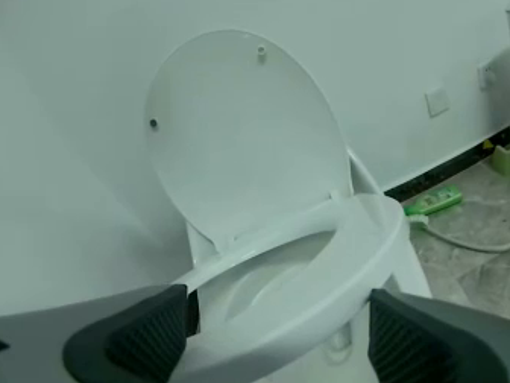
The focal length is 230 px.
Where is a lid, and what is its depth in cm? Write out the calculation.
Pixel: (246, 145)
Endpoints: (201, 35), (275, 218)
Apparent span = sqrt((275 - 201)^2 + (218 - 35)^2) = 197 px
Actual span ≈ 37.9 cm
Distance from the camera = focal length * actual span / apparent span = 230 * 37.9 / 197 = 44.2 cm
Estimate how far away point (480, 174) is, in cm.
78.3
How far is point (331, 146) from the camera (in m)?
0.404
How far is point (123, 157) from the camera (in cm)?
76.6
